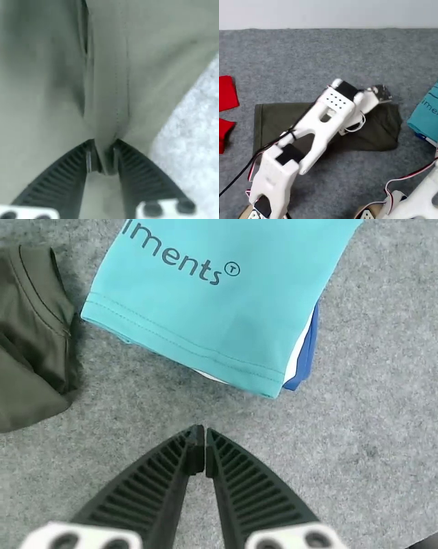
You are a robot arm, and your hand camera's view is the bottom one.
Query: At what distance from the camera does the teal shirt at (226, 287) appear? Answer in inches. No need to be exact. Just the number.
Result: 9
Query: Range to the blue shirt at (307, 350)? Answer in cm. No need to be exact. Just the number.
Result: 26
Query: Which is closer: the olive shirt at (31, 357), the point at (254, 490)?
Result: point at (254, 490)
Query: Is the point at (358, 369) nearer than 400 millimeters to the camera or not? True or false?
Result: true
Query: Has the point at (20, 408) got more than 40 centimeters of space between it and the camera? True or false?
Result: false
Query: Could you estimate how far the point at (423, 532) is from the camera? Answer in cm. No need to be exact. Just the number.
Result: 31
